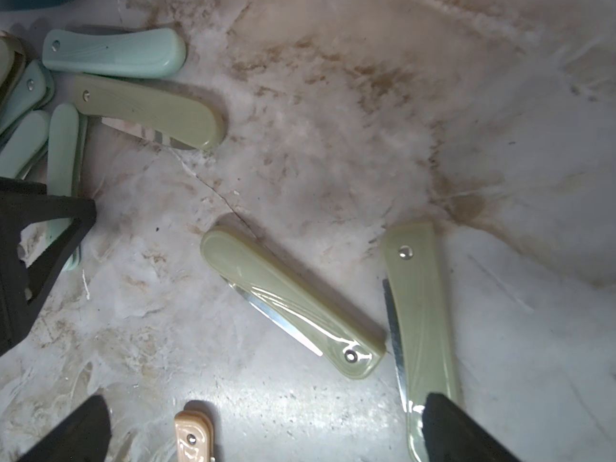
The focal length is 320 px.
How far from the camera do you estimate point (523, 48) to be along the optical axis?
5.28 inches

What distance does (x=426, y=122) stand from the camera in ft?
0.468

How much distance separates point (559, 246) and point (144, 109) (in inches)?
7.65

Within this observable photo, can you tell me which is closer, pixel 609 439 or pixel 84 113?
pixel 609 439

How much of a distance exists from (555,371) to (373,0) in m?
0.159

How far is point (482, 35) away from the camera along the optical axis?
0.448 feet

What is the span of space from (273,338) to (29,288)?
0.400ft

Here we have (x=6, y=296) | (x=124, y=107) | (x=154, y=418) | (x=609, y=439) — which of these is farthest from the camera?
(x=154, y=418)

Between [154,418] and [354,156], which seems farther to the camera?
[154,418]

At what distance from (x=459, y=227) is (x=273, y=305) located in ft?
0.284

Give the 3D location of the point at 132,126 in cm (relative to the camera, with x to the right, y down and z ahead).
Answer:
(-10.0, -5.6, 17.2)

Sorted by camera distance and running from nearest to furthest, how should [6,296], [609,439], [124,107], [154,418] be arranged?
[6,296] < [609,439] < [124,107] < [154,418]

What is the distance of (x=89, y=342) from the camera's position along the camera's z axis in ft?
0.630

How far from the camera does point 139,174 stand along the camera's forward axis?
0.576 feet

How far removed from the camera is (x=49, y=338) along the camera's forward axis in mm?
200

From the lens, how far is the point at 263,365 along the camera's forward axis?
16.6 centimetres

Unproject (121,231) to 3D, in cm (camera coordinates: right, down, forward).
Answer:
(-11.2, 0.0, 18.1)

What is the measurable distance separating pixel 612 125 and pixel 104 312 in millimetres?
257

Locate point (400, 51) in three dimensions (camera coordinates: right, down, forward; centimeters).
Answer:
(3.8, -7.1, 14.3)

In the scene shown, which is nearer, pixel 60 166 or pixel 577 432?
pixel 577 432

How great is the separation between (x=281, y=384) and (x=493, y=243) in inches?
4.48

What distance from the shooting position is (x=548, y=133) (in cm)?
13.5

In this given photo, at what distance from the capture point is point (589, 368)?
13.7cm
